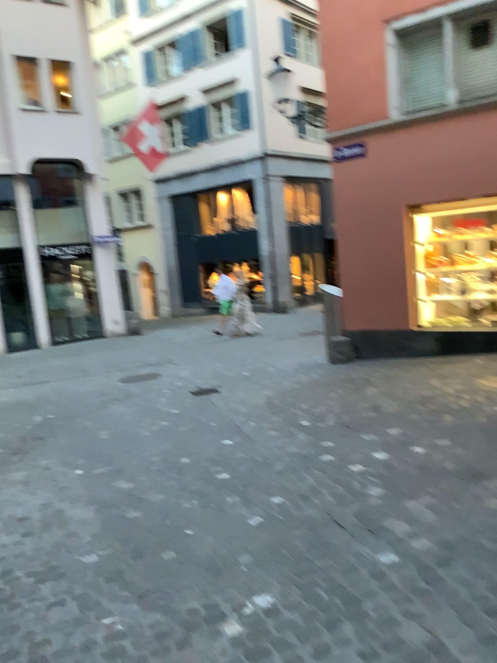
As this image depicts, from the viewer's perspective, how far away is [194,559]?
9.66 ft

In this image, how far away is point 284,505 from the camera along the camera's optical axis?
3.58 metres

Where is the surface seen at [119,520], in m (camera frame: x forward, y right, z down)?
(3.55, -0.83, 1.27)

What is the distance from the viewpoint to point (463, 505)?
328 centimetres

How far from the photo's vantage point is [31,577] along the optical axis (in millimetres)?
2900

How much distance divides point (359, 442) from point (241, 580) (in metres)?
2.27

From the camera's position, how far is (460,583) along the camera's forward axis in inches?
96.8

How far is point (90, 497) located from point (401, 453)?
239 centimetres

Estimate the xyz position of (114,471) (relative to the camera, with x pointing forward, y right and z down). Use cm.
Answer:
(455, -111, 122)

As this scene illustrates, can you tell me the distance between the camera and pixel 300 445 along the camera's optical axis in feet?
15.8

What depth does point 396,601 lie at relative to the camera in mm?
2371

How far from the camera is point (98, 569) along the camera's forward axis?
9.57 feet

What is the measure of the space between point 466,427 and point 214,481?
226cm

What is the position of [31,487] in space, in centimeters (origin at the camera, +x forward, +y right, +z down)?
(436, -172, 129)

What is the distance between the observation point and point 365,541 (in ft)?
9.73
